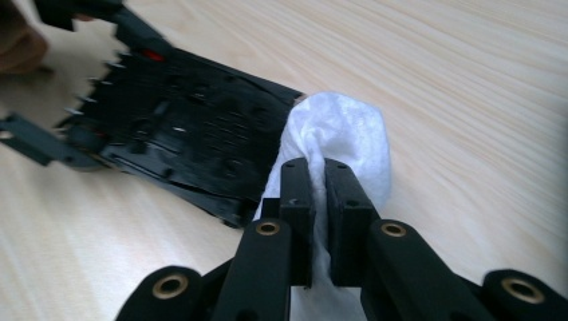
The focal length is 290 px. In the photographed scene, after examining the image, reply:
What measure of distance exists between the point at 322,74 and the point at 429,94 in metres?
0.067

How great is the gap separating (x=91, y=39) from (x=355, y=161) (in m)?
0.242

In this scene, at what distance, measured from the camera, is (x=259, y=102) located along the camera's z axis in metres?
0.135

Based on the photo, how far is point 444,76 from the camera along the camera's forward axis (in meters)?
0.182

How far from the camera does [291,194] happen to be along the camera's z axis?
77mm

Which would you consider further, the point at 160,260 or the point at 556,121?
the point at 556,121

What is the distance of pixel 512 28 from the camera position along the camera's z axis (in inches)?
8.03

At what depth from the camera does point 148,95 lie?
0.136m

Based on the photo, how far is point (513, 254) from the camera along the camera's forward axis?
0.397ft

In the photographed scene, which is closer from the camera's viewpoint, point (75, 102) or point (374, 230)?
point (374, 230)

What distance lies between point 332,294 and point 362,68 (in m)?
0.151

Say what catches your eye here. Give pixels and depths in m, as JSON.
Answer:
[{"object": "white wipe", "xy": [342, 142], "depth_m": 0.107}]

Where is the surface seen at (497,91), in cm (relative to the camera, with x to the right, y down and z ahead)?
(12.8, -4.1, 17.2)

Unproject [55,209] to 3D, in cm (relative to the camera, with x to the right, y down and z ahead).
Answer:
(-11.7, 2.5, 14.9)

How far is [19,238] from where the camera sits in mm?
141

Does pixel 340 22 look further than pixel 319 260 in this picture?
Yes

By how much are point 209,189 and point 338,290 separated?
6.5 centimetres

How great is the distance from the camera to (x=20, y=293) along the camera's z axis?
0.126 metres
